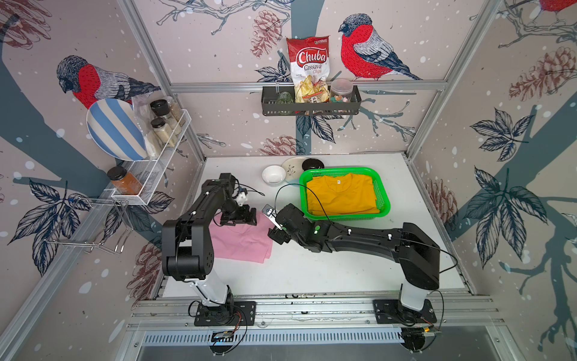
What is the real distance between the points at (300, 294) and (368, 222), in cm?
41.3
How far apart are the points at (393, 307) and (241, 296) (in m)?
0.538
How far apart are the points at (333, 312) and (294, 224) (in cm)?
39.8
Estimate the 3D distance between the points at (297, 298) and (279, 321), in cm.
9.6
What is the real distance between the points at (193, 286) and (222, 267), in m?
0.343
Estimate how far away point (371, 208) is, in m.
0.964
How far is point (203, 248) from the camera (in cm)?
47.3
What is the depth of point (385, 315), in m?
0.735
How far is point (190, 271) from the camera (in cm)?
47.1
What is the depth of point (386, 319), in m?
0.729
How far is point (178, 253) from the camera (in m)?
0.454
